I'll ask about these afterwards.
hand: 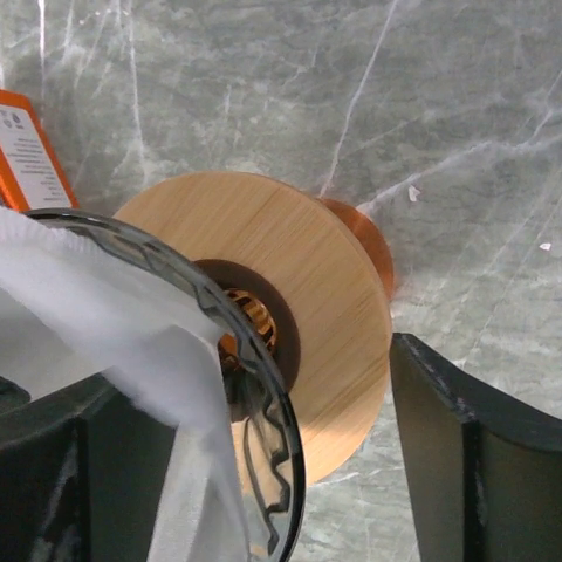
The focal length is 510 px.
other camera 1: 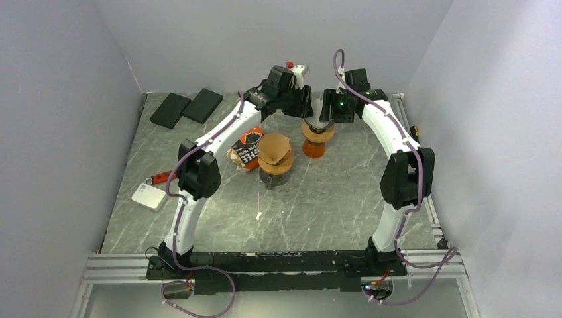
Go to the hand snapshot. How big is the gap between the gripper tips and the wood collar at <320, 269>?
2.8 centimeters.
